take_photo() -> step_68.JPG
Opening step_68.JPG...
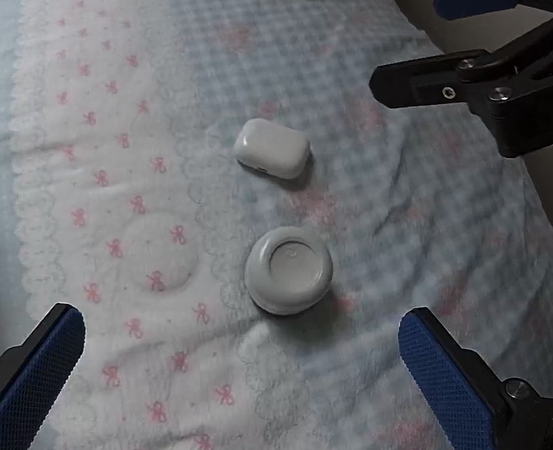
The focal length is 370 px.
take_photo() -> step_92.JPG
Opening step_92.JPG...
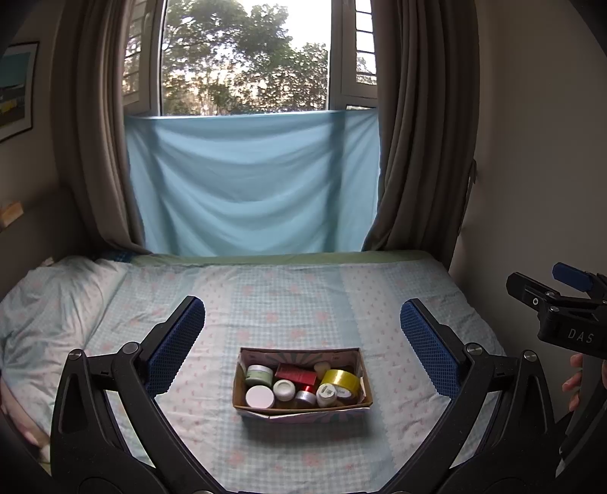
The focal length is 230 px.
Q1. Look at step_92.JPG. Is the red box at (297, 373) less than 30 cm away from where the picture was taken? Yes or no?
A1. No.

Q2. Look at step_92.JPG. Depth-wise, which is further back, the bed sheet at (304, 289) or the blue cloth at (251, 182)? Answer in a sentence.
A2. Seen from the camera, of the bed sheet at (304, 289) and the blue cloth at (251, 182) the further one is the blue cloth.

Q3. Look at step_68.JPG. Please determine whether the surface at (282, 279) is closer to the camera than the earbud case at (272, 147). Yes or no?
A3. Yes.

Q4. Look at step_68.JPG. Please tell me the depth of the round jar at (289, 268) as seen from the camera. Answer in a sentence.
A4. Relative to the camera, the round jar at (289, 268) sits at a depth of 24.8 cm.

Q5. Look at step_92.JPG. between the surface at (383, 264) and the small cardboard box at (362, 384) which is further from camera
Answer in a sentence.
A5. Of the surface at (383, 264) and the small cardboard box at (362, 384), the one sitting further away is the surface at (383, 264).

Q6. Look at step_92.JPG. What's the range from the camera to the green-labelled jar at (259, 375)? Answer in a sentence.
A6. The distance between the camera and the green-labelled jar at (259, 375) comes out to 53.0 cm.

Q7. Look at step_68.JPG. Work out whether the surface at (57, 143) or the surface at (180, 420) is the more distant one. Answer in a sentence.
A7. Of the two, the surface at (57, 143) and the surface at (180, 420), the farther is the surface at (57, 143).

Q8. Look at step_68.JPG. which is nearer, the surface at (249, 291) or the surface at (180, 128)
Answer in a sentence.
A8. Of the surface at (249, 291) and the surface at (180, 128), the camera is closer to the surface at (249, 291).

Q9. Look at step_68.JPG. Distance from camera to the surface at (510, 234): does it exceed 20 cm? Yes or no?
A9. Yes.

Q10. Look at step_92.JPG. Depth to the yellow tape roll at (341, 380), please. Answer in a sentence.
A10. Seen from the camera, the yellow tape roll at (341, 380) lies at a depth of 50.4 cm.

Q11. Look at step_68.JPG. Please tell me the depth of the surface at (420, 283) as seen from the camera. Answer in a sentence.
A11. The picture puts the surface at (420, 283) at a depth of 27.1 cm.

